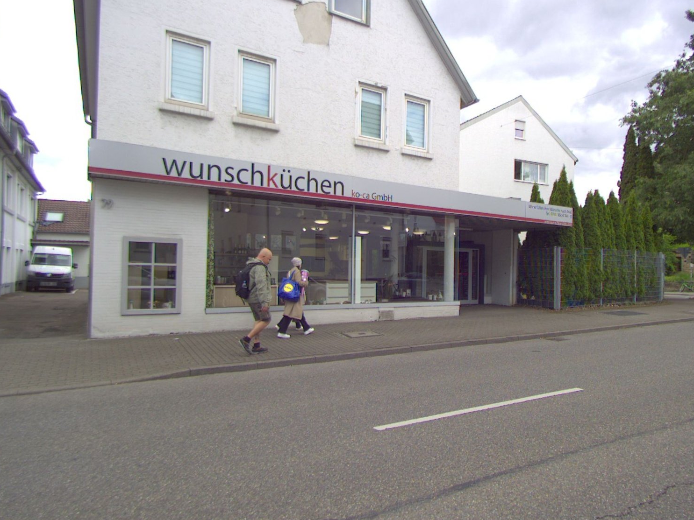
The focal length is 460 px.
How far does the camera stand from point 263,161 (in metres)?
10.2

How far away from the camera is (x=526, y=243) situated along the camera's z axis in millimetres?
16819

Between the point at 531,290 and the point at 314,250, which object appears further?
the point at 314,250

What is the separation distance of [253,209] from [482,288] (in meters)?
9.42

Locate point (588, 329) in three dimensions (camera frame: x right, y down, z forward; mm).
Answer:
(6165, 1709, 11240)

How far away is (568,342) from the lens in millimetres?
9259

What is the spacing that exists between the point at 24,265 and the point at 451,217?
27274 mm

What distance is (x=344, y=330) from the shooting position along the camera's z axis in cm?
1010

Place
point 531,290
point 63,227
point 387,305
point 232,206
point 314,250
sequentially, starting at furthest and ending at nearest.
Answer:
point 63,227 → point 314,250 → point 531,290 → point 232,206 → point 387,305

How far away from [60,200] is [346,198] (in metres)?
33.5

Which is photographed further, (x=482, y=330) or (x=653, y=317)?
(x=653, y=317)

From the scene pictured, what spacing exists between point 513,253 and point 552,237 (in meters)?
1.63

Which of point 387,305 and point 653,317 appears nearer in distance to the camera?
point 387,305

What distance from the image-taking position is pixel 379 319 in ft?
37.9

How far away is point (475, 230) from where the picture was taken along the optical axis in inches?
746

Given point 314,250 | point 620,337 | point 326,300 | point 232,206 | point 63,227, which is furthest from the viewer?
point 63,227

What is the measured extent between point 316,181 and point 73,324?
19.6ft

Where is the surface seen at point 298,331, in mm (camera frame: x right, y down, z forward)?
(-1014, 1456, 9880)

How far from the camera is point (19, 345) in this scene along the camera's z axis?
8174 millimetres

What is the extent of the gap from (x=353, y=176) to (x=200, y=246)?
3.81m

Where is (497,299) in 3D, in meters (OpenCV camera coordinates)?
(5.93, 1.49, 17.59)

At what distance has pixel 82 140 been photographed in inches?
338

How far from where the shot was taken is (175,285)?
9.83 m
